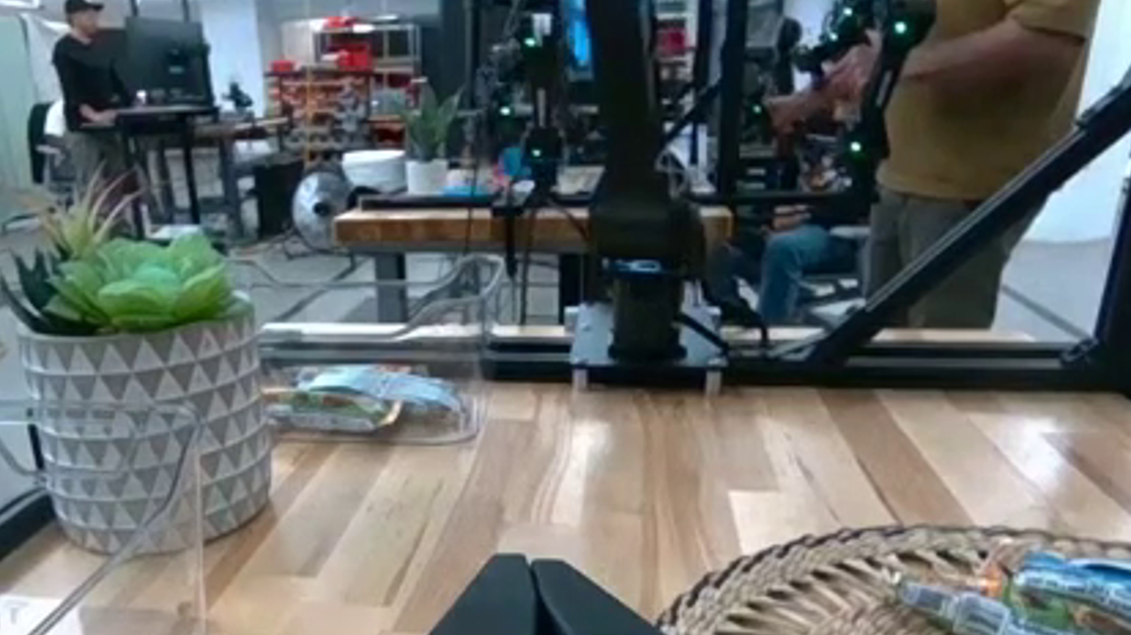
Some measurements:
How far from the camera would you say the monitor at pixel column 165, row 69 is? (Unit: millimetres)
It's roughly 4843 millimetres from the lens.
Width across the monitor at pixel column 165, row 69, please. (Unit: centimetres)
It's about 43.3 centimetres across.
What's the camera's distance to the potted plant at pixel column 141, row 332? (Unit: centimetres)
Looks like 46.9 centimetres.
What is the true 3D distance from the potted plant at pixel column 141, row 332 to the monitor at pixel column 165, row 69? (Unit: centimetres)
The distance is about 503.6 centimetres.
